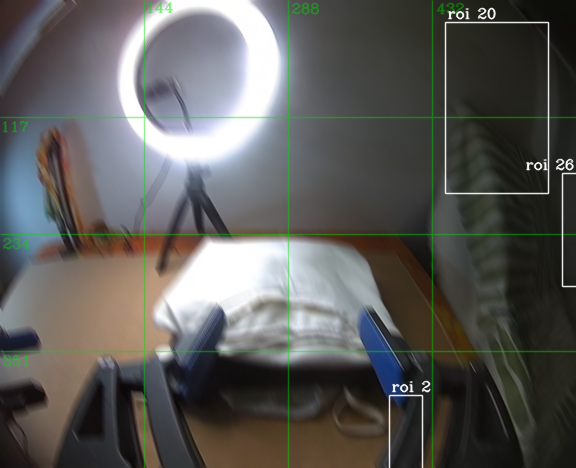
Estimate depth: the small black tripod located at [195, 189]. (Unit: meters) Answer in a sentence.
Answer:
The distance from the camera to the small black tripod located at [195, 189] is 0.317 m.
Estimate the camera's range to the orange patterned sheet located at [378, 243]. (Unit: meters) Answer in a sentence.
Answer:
The picture puts the orange patterned sheet located at [378, 243] at a depth of 0.482 m.
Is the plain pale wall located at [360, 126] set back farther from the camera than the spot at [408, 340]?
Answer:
yes
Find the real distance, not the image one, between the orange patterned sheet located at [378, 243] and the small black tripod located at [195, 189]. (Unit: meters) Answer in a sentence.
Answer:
The actual distance between the orange patterned sheet located at [378, 243] and the small black tripod located at [195, 189] is close to 0.397 m.
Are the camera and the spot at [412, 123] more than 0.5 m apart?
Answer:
no
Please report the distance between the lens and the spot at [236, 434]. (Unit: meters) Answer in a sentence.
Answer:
The spot at [236, 434] is at a depth of 0.165 m.
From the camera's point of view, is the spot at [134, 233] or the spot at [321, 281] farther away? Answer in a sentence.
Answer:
Between the spot at [321, 281] and the spot at [134, 233], the one lying at greater depth is the spot at [134, 233].
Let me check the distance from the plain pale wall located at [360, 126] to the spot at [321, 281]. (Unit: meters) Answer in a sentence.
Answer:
The vector from the plain pale wall located at [360, 126] to the spot at [321, 281] has a length of 0.300 m.
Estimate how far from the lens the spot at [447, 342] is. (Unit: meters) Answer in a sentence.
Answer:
The spot at [447, 342] sits 0.275 m from the camera.
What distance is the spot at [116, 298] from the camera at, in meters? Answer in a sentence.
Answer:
From the lens, the spot at [116, 298] is about 0.279 m away.
